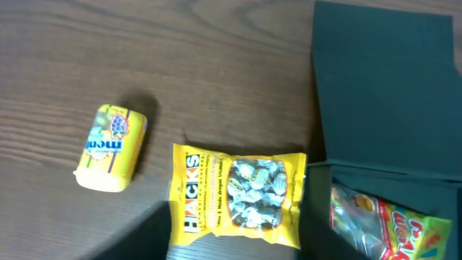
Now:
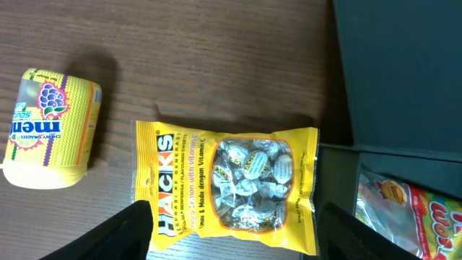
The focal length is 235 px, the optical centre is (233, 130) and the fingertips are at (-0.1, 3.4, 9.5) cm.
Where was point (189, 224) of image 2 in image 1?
[209, 223]
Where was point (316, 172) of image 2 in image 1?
[304, 187]
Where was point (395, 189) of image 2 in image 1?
[365, 201]
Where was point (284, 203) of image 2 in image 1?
[280, 210]
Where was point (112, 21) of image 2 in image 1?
[156, 73]
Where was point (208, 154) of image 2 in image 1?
[226, 169]
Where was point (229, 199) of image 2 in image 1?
[239, 204]
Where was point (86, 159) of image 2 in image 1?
[131, 172]
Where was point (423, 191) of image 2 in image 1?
[388, 203]
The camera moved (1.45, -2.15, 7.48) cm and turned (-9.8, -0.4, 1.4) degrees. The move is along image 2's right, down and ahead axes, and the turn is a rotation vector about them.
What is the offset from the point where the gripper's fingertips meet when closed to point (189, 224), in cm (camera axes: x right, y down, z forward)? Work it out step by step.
In image 1: (209, 223)
Lens distortion: small
Corrected for the turn = (209, 223) rotated by (9.8, 0.4, -1.4) degrees = (214, 180)
Disparity in y = 180 - 224 = -44 px
Pixels from centre = 180 - 130 = 50 px
Depth = (focal length * move down - pixels from centre * move ahead) / disparity = (235 * (-2.15) - 50 * 7.48) / (-44) = (-505.25 - 374) / (-44) = -879.25 / (-44) = 20.0 cm
Right of the camera = (x - centre x) * depth / focal length = (189 - 233) * 20.0 / 235 = -3.7 cm
Down from the camera = (y - centre y) * depth / focal length = (224 - 130) * 20.0 / 235 = 8.0 cm
From the fingertips = (right, down, depth) - fingertips = (-3.7, 8.0, 20.0) - (-0.1, 3.4, 9.5) = (-3.6, 4.6, 10.5) cm
Between the fingers? no
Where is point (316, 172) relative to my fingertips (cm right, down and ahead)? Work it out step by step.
In image 1: (304, 187)
Lens distortion: small
Corrected for the turn = (304, 187) rotated by (9.8, 0.4, -1.4) degrees = (305, 144)
Disparity in y = 144 - 172 = -28 px
Pixels from centre = 144 - 130 = 14 px
Depth = (focal length * move down - pixels from centre * move ahead) / disparity = (235 * (-2.15) - 14 * 7.48) / (-28) = (-505.25 - 104.72) / (-28) = -609.97 / (-28) = 21.8 cm
Right of the camera = (x - centre x) * depth / focal length = (316 - 233) * 21.8 / 235 = 7.7 cm
Down from the camera = (y - centre y) * depth / focal length = (172 - 130) * 21.8 / 235 = 3.9 cm
From the fingertips = (right, down, depth) - fingertips = (7.7, 3.9, 21.8) - (-0.1, 3.4, 9.5) = (7.8, 0.5, 12.3) cm
Between the fingers? no
